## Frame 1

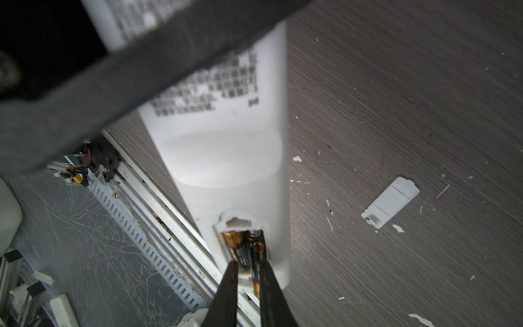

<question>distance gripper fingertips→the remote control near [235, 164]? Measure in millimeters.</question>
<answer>My estimate: 58 mm.</answer>
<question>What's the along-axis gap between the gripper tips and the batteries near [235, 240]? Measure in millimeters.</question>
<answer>Around 6 mm to go.</answer>
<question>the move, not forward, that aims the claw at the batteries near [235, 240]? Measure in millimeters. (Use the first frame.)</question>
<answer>Shift it 6 mm to the left and 14 mm up.</answer>
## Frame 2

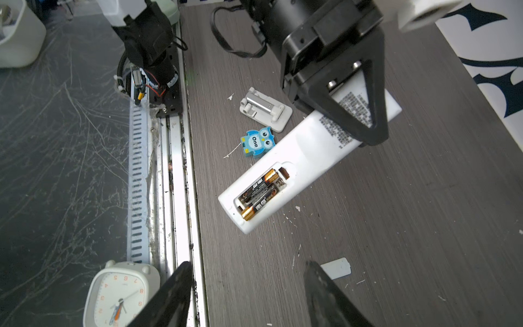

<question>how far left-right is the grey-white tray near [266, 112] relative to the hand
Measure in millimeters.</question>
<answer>Roughly 41 mm to the right for the grey-white tray near [266, 112].</answer>
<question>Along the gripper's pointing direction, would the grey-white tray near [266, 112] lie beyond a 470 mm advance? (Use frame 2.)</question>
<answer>No</answer>
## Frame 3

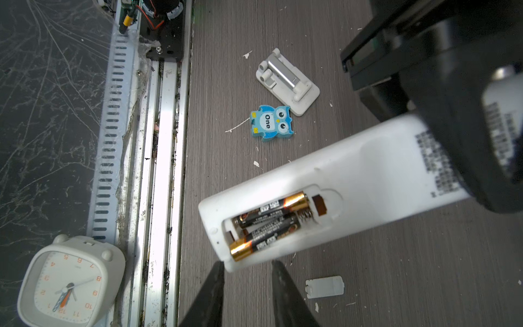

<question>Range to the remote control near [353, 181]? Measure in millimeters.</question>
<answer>I'd say 96 mm.</answer>
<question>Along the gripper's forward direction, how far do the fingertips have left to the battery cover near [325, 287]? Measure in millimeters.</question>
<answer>About 115 mm.</answer>
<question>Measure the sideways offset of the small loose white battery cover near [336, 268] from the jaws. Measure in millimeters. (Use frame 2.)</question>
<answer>Roughly 157 mm to the right.</answer>
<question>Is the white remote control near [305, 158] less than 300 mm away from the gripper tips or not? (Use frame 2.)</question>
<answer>Yes</answer>
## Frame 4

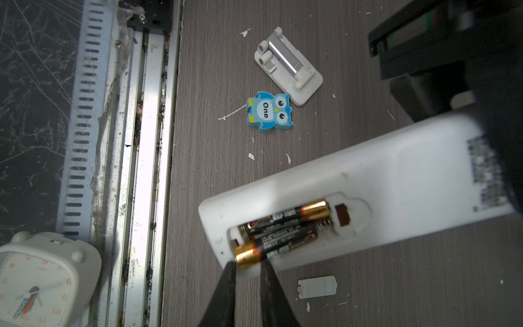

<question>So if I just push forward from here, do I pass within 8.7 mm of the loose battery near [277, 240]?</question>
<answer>No</answer>
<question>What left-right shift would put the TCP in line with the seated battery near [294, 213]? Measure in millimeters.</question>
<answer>From here, 23 mm to the right.</answer>
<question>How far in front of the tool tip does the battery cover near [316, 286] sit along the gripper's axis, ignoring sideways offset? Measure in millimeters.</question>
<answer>110 mm forward.</answer>
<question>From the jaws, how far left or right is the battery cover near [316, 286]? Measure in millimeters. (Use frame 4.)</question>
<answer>106 mm to the right, more or less.</answer>
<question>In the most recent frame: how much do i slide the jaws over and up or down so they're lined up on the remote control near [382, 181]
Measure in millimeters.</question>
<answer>Jog 60 mm to the right and 45 mm up.</answer>
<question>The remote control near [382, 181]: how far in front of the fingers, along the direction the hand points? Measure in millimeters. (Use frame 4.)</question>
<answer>7 mm in the pointing direction.</answer>
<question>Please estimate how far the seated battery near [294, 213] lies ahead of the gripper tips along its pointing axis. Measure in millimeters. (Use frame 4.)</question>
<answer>Close to 7 mm.</answer>
